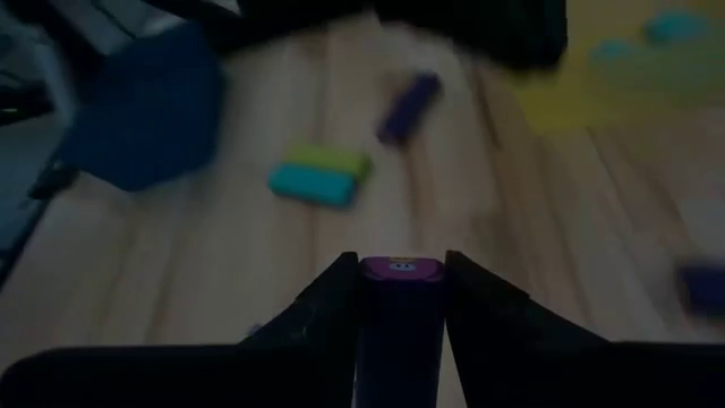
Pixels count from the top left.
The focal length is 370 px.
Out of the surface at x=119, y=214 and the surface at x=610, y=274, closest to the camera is the surface at x=610, y=274.
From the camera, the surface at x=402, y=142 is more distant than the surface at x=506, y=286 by 21.9 centimetres.
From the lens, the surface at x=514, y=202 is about 24.5 centimetres away.
